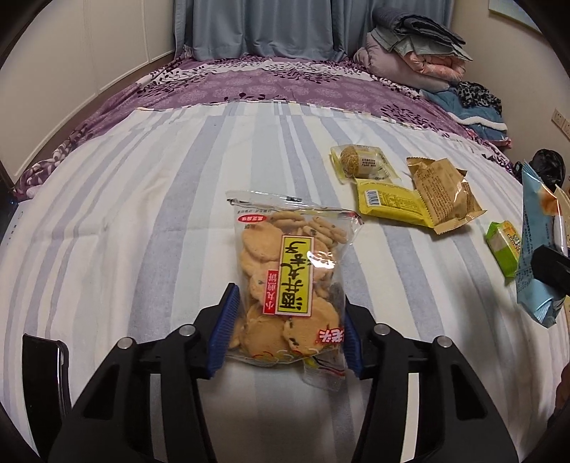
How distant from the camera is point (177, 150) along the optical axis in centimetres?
24.3

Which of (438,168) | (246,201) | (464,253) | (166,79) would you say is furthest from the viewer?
(166,79)

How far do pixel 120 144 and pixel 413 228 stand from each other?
433 millimetres

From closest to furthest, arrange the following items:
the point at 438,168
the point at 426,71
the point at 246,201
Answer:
the point at 246,201 < the point at 438,168 < the point at 426,71

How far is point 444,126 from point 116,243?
1.054 metres

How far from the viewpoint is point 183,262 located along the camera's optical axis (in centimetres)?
14.3

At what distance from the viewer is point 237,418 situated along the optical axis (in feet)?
0.280

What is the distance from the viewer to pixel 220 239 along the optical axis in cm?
15.7

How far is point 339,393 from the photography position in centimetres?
9.8

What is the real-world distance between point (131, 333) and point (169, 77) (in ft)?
3.581

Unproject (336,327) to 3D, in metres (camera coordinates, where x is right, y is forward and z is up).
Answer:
(0.023, 0.087, -0.041)

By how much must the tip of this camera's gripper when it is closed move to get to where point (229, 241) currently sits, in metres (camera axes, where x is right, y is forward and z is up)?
(-0.038, 0.026, 0.029)

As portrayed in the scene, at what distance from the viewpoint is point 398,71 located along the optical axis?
86.5 centimetres

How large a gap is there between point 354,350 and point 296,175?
0.562 feet

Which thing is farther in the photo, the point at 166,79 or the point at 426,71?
the point at 426,71

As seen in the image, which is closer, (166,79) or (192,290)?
(192,290)

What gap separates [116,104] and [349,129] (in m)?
0.804

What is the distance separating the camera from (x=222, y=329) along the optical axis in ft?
0.271

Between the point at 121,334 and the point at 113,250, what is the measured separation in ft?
0.230

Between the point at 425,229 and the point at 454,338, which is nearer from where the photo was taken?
the point at 454,338

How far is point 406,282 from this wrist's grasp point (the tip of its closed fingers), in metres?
0.093

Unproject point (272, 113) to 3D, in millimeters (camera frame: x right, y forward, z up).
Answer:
(-23, 452, 276)

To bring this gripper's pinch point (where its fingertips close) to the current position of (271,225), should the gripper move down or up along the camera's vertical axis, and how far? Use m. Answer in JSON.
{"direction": "up", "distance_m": 0.039}

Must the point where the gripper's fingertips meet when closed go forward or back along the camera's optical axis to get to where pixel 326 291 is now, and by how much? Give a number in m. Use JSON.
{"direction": "back", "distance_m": 0.036}

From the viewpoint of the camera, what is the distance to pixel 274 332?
0.290 ft

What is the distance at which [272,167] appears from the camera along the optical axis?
219 millimetres

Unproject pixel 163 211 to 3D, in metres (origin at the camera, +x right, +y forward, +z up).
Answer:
(-0.104, 0.171, 0.019)
